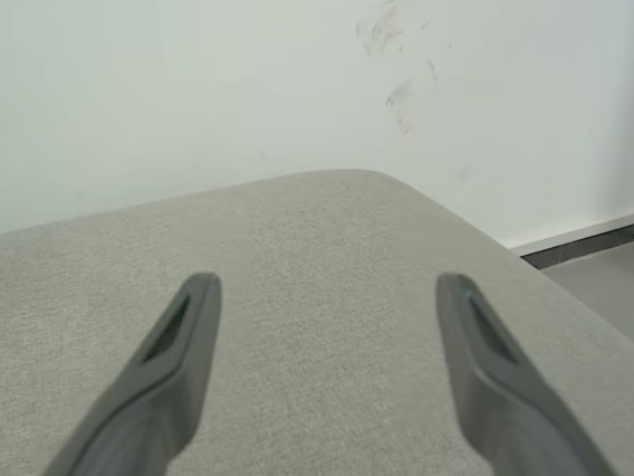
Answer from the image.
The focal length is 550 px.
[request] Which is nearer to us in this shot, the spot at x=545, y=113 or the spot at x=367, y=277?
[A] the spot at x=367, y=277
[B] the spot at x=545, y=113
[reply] A
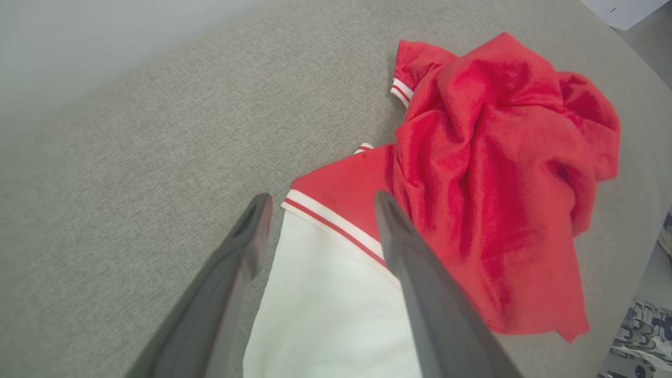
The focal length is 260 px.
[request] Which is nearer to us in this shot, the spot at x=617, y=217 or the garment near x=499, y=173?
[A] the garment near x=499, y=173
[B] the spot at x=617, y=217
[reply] A
